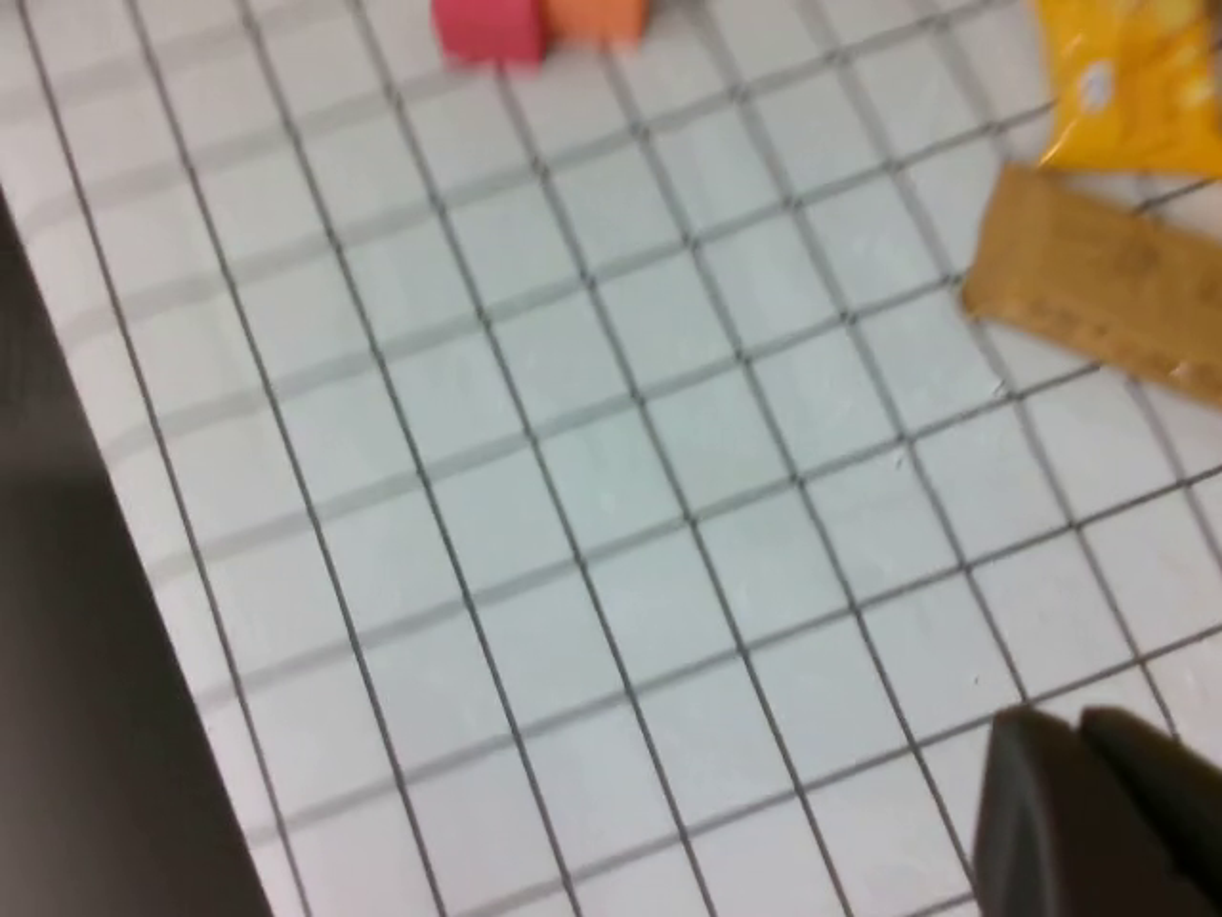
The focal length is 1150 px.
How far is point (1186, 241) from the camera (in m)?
0.397
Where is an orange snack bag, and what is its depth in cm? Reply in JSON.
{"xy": [1131, 58], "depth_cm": 40.0}
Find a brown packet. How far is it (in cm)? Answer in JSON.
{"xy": [1089, 276], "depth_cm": 39.3}
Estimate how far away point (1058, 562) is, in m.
0.389
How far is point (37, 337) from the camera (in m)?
0.466
